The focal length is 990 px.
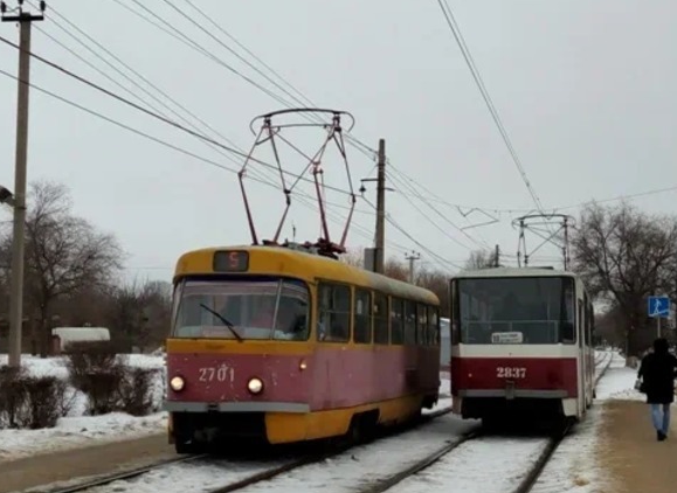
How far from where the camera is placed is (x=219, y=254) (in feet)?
44.6

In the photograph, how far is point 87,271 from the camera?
74.2 m

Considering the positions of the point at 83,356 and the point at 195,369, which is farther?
the point at 83,356

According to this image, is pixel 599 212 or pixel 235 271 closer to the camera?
pixel 235 271

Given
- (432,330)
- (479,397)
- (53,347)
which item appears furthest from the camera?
(53,347)

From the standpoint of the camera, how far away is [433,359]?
21704 mm

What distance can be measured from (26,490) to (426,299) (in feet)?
37.9

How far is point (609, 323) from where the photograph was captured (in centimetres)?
8014

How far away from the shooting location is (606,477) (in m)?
12.0

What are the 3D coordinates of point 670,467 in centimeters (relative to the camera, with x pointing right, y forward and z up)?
(431, 1297, -288)

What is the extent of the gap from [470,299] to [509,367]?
4.86ft

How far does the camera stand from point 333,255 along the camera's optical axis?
655 inches

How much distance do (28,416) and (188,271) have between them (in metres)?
5.48

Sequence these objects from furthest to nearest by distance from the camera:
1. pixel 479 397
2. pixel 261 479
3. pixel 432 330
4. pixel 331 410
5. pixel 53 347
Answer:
pixel 53 347
pixel 432 330
pixel 479 397
pixel 331 410
pixel 261 479

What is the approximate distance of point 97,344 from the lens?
70.7 feet

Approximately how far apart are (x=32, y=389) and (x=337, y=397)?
596 cm

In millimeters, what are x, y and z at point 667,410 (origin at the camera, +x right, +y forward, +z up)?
(5491, 16705, -2752)

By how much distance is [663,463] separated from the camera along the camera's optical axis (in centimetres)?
1345

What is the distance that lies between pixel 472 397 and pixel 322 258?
510 cm

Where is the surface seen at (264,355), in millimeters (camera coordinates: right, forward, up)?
(-960, 12864, -1426)

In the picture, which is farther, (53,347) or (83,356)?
(53,347)

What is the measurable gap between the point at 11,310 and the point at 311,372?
35.5ft

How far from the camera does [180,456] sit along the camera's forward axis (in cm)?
1393
